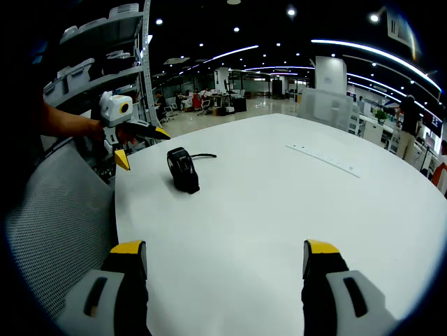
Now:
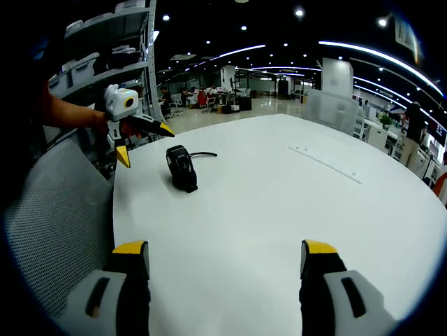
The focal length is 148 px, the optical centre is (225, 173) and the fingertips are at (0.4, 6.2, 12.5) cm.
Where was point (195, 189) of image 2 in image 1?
[197, 190]
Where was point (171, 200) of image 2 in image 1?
[172, 202]
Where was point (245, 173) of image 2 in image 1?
[245, 172]
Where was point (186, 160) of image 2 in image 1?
[187, 162]
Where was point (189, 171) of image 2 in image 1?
[191, 172]
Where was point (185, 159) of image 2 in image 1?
[186, 161]
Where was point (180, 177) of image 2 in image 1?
[182, 179]
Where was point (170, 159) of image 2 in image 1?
[171, 162]
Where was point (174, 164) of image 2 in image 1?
[175, 166]
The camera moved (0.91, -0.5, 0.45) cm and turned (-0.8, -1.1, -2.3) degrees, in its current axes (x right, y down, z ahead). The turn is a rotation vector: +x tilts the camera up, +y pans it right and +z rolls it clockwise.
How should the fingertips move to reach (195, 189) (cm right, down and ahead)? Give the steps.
In image 1: (197, 190)
Lens distortion: small
Corrected for the turn = (197, 190) rotated by (0.8, 1.1, 2.3) degrees = (199, 187)
Disparity in x = 199 - 195 = 4 px, too small to triangulate
Estimated depth ~ 32.3 cm
Right of the camera ~ -6.9 cm
Down from the camera ~ 3.7 cm
From the fingertips = (right, down, depth) - fingertips = (-6.9, 3.7, 32.3) - (0.4, 6.2, 12.5) = (-7.3, -2.5, 19.8) cm
Is that point where the fingertips would close? no
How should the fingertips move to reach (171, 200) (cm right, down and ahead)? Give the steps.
In image 1: (172, 202)
Lens distortion: small
Corrected for the turn = (172, 202) rotated by (0.8, 1.1, 2.3) degrees = (174, 198)
Disparity in x = 174 - 171 = 3 px, too small to triangulate
Estimated depth ~ 29.6 cm
Right of the camera ~ -11.6 cm
Down from the camera ~ 5.8 cm
From the fingertips = (right, down, depth) - fingertips = (-11.6, 5.8, 29.6) - (0.4, 6.2, 12.5) = (-12.0, -0.4, 17.1) cm
Is that point where the fingertips would close? no
